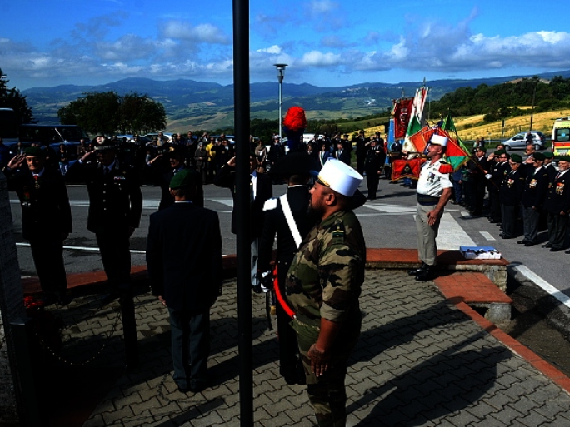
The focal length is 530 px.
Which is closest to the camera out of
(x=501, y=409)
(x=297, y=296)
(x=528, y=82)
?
(x=297, y=296)

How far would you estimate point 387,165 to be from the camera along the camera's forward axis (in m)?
22.8

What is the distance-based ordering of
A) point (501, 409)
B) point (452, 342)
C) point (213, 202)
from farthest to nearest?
point (213, 202) > point (452, 342) > point (501, 409)

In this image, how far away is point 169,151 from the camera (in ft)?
25.3

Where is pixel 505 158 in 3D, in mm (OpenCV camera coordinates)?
(5667, -1414, 13483)

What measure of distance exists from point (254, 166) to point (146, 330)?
2.39 meters

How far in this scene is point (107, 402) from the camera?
4318mm

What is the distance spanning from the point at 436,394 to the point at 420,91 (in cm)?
1747

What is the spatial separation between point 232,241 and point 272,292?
479cm

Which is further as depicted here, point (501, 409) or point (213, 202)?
point (213, 202)

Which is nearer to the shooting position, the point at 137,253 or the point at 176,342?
the point at 176,342

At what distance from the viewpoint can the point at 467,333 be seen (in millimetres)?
5738

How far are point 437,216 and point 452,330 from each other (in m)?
1.80

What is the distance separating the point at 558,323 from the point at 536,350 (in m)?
1.02

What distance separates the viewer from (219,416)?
409cm

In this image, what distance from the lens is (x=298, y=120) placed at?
685 cm

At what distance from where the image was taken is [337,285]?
302 cm

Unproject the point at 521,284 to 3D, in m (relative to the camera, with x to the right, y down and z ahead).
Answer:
(3.72, 1.12, 8.26)

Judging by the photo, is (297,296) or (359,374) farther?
(359,374)

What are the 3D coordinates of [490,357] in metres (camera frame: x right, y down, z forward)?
(2.02, 1.42, 5.16)

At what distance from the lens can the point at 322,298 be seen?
10.1 ft

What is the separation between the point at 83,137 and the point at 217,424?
28178mm

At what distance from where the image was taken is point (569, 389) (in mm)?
4450
